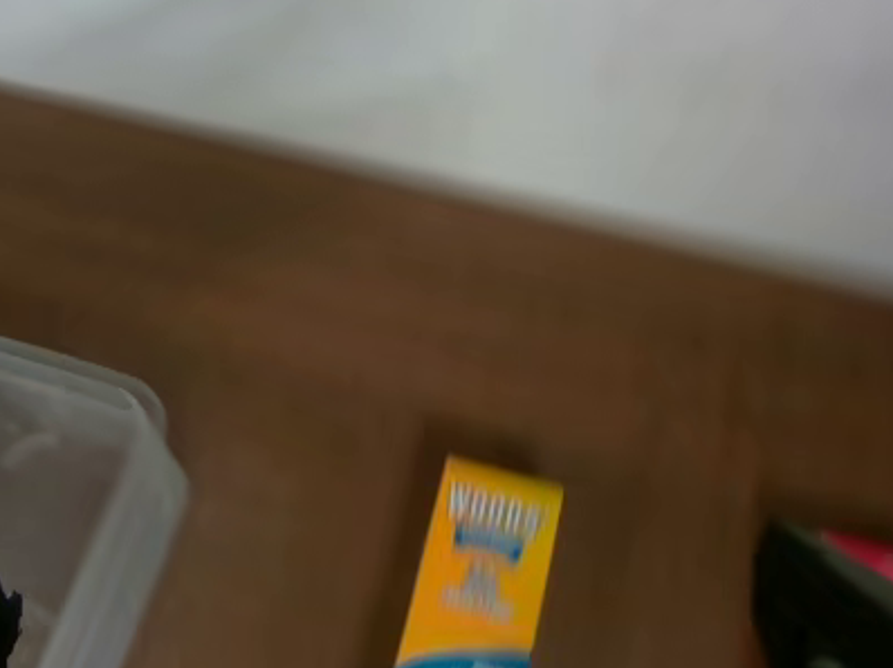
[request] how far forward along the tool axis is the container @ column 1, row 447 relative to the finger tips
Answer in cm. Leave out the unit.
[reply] 26.6
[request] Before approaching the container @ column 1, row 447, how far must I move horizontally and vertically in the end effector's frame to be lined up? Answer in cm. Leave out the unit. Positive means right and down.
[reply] -19.6, 16.9
